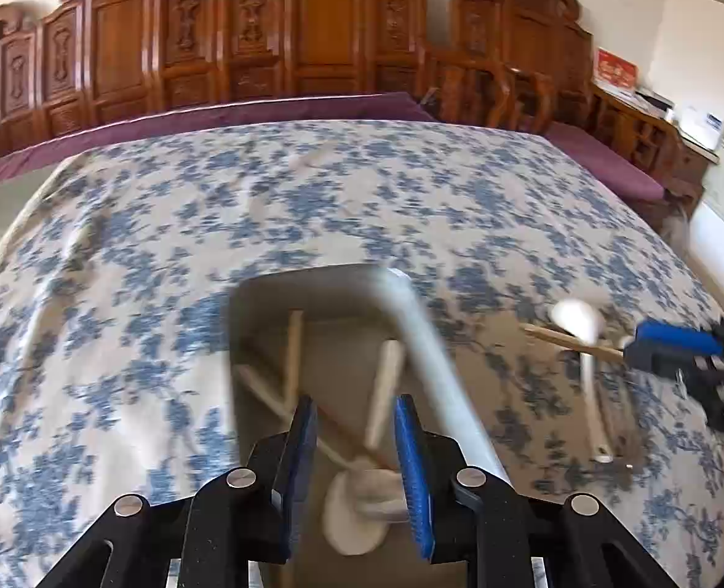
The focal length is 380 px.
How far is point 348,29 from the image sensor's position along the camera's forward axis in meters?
1.045

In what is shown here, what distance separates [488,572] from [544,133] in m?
0.997

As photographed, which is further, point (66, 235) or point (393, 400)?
point (66, 235)

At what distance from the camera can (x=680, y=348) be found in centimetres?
15.0

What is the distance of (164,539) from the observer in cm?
6.1

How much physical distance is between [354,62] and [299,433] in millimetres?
1305

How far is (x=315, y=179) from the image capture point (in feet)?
1.499

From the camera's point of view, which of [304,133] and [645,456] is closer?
[645,456]

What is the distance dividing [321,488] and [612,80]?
1.947 meters

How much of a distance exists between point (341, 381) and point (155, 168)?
429 mm

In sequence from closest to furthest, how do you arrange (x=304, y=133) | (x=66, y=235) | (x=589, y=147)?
(x=66, y=235), (x=304, y=133), (x=589, y=147)

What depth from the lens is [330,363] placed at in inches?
10.21

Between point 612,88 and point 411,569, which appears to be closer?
point 411,569

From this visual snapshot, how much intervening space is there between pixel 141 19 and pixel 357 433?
1.381 meters

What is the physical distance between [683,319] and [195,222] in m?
0.584

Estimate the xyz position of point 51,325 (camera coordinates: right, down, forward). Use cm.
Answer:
(-27.7, 2.4, 25.3)

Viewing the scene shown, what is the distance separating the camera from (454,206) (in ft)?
1.439

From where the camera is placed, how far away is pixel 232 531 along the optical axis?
5.8cm

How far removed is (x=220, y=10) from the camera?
2.990ft

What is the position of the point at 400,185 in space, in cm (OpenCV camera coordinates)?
(4.9, -13.8, 46.5)

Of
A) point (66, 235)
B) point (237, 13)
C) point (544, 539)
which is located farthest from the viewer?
point (237, 13)

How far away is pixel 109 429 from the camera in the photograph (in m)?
0.202

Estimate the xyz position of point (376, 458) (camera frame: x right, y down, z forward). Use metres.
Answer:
(0.009, 0.099, 0.212)
